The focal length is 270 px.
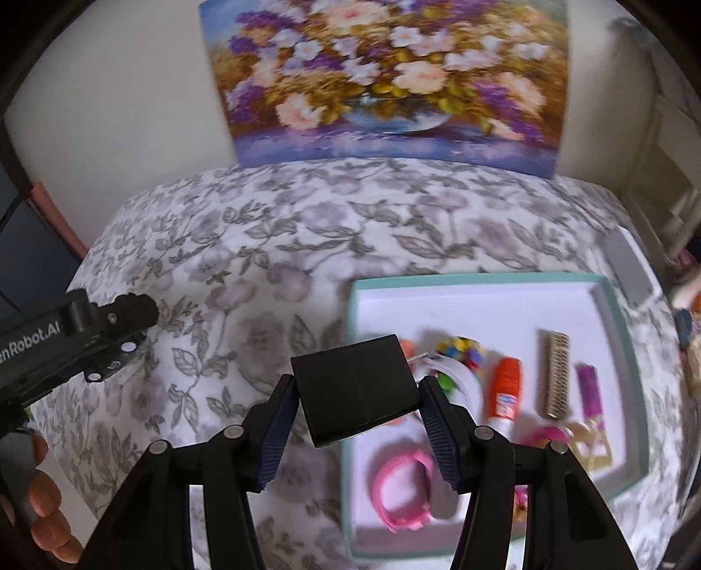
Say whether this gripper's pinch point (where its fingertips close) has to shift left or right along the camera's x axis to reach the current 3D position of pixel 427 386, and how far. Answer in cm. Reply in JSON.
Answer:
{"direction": "right", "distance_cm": 2.8}

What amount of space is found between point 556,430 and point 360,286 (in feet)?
0.68

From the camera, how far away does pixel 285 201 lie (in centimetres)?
36.4

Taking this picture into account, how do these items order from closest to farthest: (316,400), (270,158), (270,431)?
(270,431) → (316,400) → (270,158)

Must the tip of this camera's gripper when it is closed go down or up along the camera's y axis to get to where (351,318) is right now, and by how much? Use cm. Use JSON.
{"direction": "up", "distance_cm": 2.9}

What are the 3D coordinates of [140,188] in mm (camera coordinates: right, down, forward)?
(-633, -355, 546)

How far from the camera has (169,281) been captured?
0.31m

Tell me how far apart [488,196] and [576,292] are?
17.7 centimetres

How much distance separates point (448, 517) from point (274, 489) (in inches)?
5.52

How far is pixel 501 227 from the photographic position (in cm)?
28.8

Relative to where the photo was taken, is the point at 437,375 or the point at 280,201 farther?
the point at 280,201

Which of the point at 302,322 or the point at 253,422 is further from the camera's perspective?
the point at 302,322

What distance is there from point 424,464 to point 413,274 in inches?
6.94

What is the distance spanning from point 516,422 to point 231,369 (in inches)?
10.46

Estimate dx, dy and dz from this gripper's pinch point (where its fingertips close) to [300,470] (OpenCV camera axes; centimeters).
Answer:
(-4.6, 9.6, 6.1)

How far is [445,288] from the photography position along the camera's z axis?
0.24m

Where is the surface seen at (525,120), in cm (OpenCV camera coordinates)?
(26.1, -28.8, 27.4)

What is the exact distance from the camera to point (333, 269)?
284 millimetres

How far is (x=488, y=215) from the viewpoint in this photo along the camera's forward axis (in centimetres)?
30.0

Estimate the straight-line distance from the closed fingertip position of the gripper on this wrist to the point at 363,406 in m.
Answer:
0.03

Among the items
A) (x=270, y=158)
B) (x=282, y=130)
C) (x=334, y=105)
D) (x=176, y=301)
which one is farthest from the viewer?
(x=270, y=158)

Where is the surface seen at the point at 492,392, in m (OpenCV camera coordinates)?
(0.107, 0.065, 0.185)

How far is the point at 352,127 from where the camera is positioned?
1.191 ft

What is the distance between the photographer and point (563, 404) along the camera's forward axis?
167 millimetres

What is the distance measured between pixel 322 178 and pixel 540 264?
13.02 inches

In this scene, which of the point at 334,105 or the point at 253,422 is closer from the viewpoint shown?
the point at 253,422

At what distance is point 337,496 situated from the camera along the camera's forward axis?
17.6 cm
